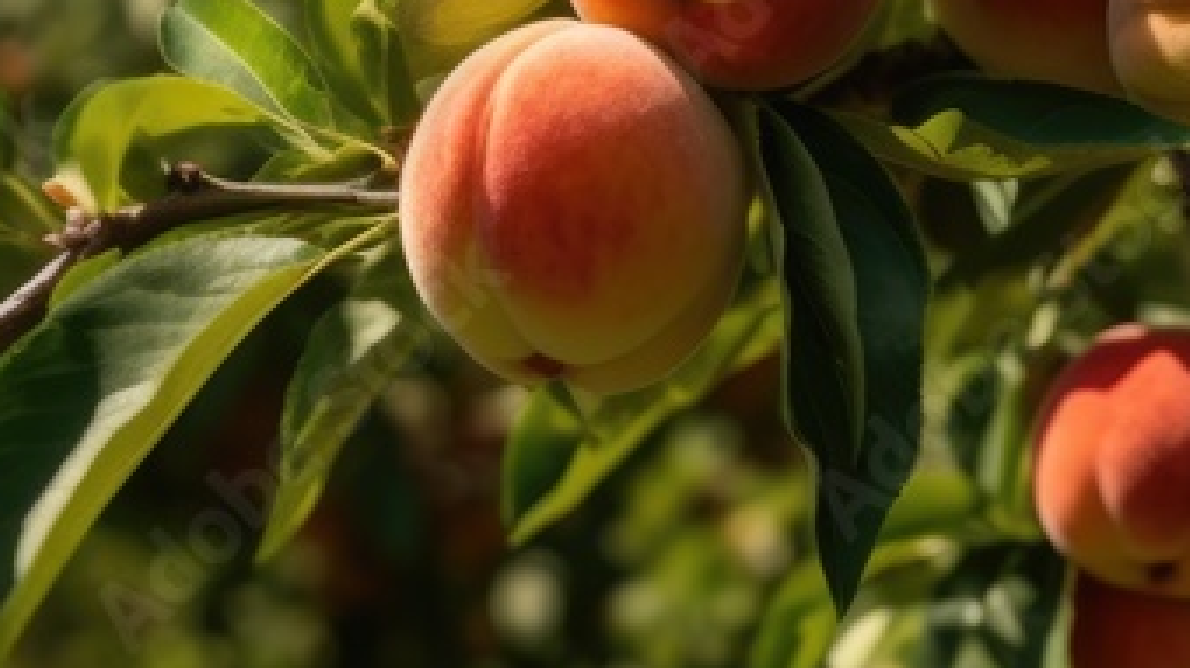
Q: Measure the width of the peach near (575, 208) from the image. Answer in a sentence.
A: To grasp the peach near (575, 208), the gripper must open about 6.8 cm.
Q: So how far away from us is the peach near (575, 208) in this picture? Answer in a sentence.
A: From the lens, the peach near (575, 208) is about 47.6 cm away.
